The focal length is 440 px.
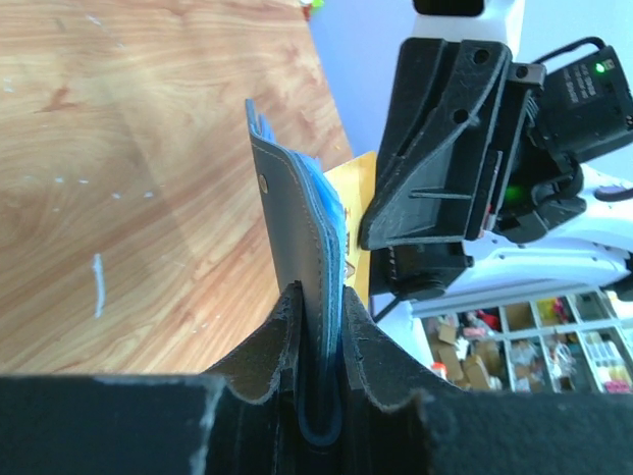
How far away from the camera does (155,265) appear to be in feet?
0.893

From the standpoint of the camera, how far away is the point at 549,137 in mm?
280

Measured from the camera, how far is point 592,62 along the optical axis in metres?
0.262

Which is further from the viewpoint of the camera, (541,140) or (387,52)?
(387,52)

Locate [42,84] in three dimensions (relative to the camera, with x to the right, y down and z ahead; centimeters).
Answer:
(-14.0, -7.8, 22.8)

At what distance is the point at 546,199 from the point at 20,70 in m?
0.344

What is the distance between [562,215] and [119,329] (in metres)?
0.330

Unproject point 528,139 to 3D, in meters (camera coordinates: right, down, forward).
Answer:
(0.146, -0.068, 0.299)

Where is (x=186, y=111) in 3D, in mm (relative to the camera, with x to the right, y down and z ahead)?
(-98, -95, 335)

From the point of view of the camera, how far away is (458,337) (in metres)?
4.323

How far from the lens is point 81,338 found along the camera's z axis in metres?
0.216

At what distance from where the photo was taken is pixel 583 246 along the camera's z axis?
0.461 metres

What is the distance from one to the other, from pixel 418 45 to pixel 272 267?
0.236 m

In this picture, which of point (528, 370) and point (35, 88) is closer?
point (35, 88)

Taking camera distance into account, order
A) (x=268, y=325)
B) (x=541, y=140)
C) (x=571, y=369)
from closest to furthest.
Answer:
(x=268, y=325) → (x=541, y=140) → (x=571, y=369)

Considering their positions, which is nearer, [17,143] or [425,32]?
[17,143]

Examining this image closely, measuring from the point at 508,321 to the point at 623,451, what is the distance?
18.102 ft

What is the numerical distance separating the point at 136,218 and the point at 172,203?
36mm

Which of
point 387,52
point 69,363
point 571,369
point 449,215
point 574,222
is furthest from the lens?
point 571,369

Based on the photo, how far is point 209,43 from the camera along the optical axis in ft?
1.277

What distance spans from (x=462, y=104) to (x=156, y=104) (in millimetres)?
207

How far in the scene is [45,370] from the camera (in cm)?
19.7

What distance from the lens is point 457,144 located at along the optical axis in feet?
0.743
